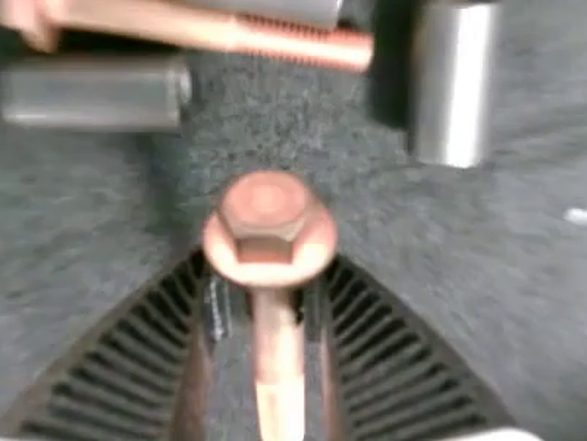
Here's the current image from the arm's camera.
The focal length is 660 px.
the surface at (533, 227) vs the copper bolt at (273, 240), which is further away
surface at (533, 227)
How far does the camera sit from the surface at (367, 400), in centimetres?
9.0
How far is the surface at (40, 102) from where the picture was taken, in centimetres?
13.1
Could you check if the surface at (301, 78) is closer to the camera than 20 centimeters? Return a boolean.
True
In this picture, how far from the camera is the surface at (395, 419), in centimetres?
8.7
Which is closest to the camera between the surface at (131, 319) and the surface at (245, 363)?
surface at (131, 319)
